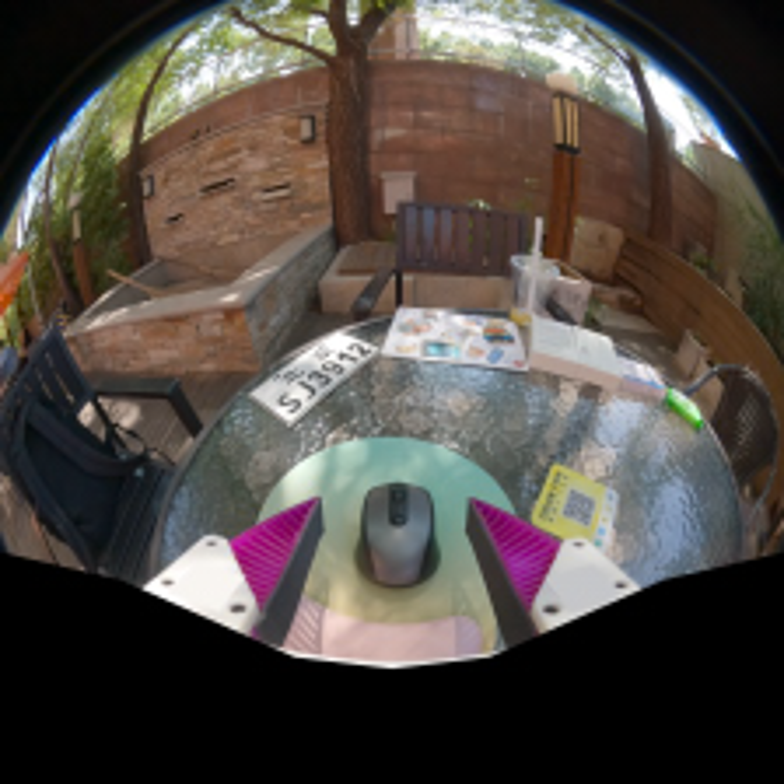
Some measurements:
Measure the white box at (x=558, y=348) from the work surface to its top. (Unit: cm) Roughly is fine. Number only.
3
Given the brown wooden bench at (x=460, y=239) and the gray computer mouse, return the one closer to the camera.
gray computer mouse
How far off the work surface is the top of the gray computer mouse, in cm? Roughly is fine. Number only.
4
